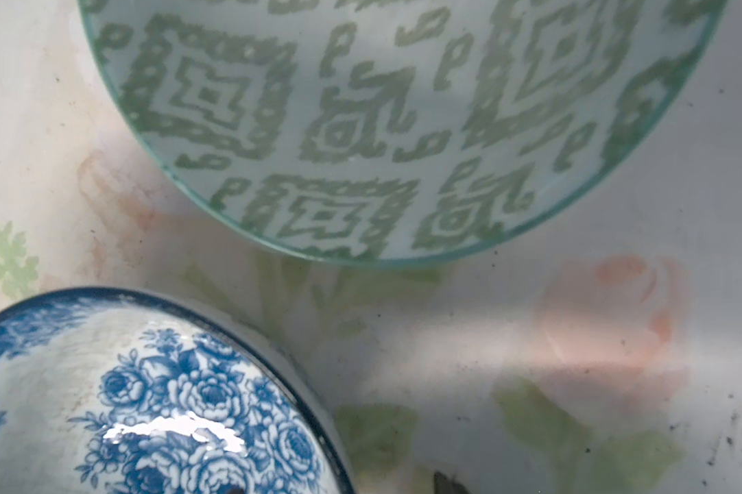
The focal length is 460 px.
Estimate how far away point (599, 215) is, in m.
0.133
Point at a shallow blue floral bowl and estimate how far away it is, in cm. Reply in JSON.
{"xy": [104, 407], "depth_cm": 15.0}
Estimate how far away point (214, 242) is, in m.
0.156
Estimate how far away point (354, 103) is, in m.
0.131
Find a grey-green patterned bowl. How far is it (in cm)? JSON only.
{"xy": [402, 13], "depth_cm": 12.9}
